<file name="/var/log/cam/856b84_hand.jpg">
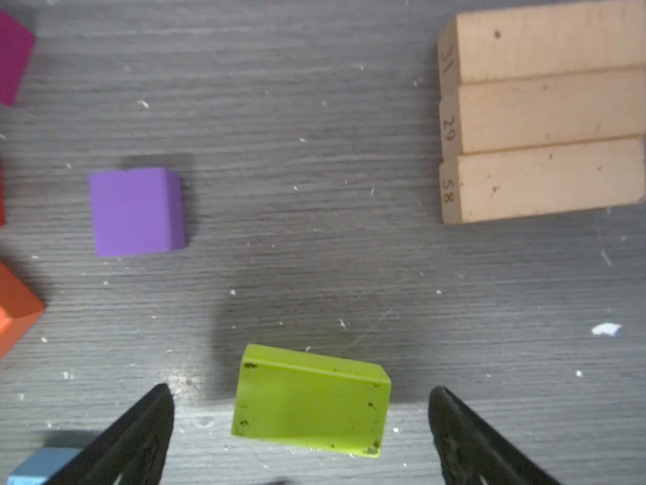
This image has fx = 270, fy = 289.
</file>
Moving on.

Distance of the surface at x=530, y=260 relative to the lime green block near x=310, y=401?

111 millimetres

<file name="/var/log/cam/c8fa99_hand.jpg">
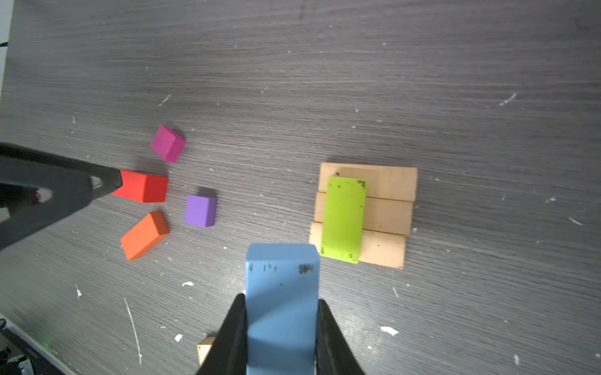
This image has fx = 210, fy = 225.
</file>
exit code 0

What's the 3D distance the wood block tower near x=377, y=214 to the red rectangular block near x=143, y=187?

240 millimetres

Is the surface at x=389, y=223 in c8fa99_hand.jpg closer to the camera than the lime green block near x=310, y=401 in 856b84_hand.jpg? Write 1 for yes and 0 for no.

0

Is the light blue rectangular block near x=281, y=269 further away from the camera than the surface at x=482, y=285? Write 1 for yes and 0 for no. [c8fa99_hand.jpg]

0

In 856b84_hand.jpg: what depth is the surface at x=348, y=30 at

116 millimetres

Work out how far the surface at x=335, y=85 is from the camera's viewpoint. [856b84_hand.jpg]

117 millimetres

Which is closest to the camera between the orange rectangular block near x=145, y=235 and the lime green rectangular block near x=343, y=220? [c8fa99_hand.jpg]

the lime green rectangular block

